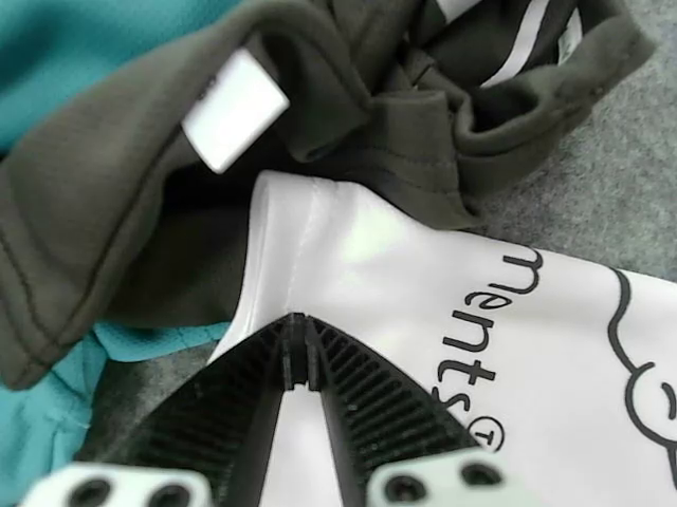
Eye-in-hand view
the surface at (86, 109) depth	7.8 cm
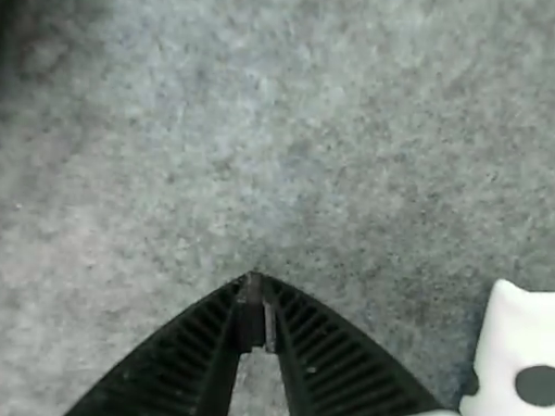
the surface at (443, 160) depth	11.3 cm
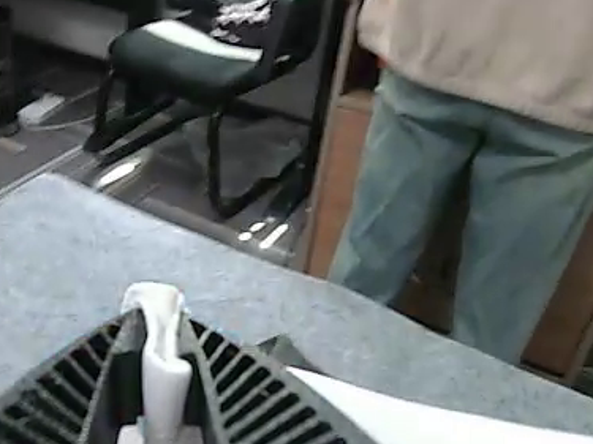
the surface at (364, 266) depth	111.2 cm
